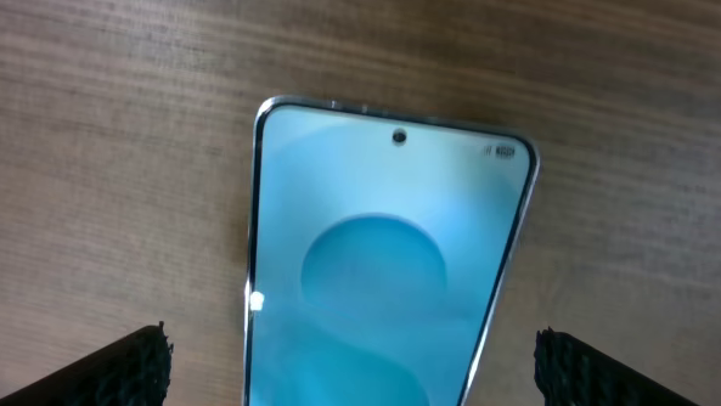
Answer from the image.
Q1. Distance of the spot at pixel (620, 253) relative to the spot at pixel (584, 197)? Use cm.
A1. Close to 2.4 cm.

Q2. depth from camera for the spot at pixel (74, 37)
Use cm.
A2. I'd say 10.1 cm.

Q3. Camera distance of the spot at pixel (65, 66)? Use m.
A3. Roughly 0.103 m from the viewpoint.

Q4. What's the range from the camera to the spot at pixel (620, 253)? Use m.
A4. I'd estimate 0.121 m.

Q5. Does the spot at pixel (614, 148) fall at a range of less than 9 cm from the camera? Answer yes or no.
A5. No.

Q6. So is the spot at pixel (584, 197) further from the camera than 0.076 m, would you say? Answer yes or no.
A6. Yes.

